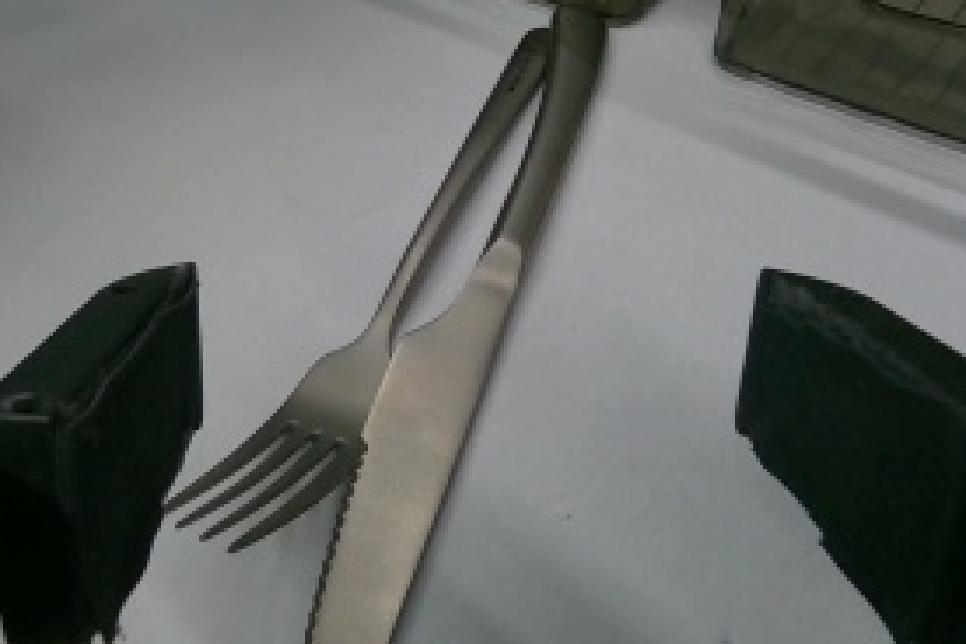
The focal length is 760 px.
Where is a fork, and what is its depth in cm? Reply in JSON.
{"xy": [306, 446], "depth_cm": 16.2}
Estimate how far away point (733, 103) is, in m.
0.213
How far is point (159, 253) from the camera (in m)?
0.208
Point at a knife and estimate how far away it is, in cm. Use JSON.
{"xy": [425, 411], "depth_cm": 16.3}
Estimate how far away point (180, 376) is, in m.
0.087
